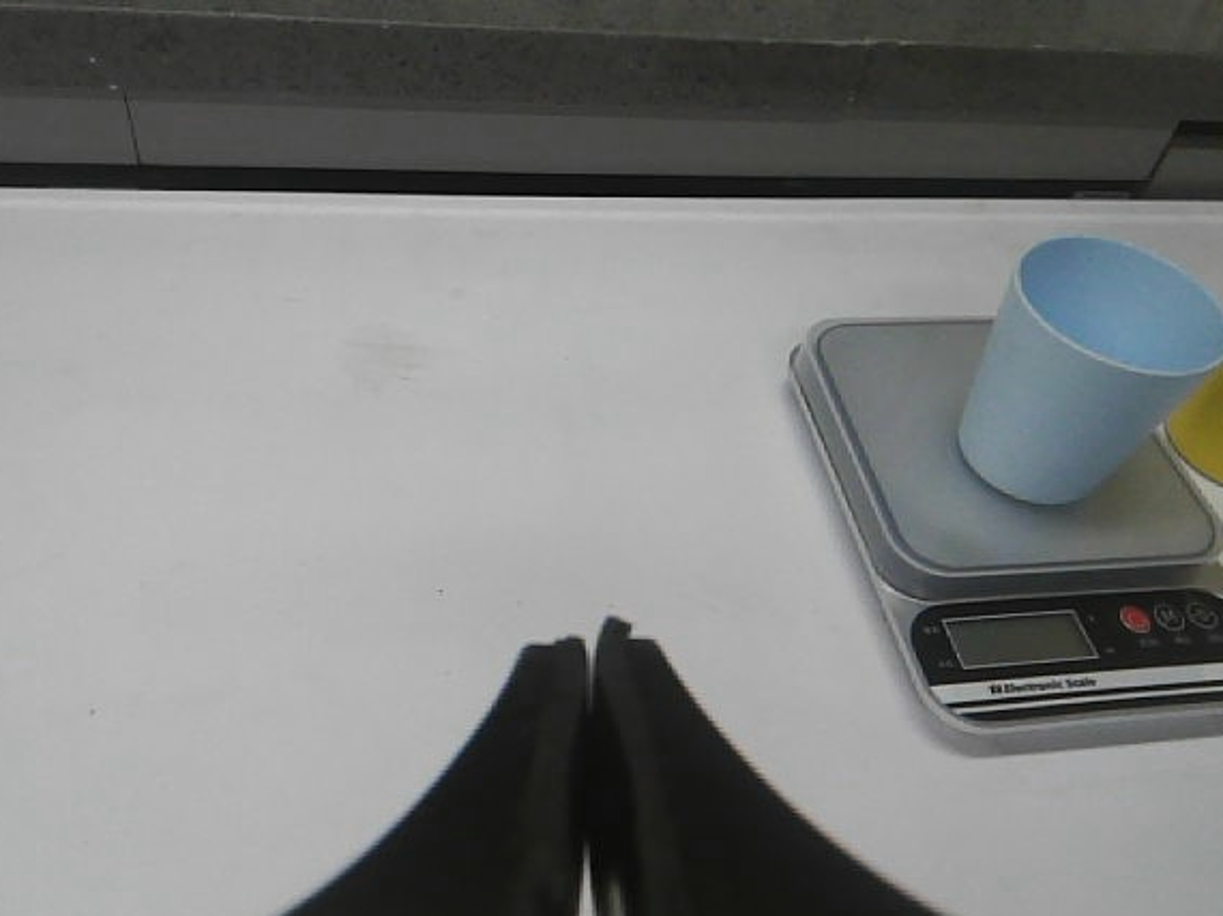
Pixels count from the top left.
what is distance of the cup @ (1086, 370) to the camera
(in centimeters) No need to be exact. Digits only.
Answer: 35
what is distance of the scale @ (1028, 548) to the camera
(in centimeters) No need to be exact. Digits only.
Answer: 40
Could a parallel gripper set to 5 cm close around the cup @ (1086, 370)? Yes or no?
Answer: no
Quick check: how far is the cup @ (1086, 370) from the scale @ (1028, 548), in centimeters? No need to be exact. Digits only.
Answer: 8
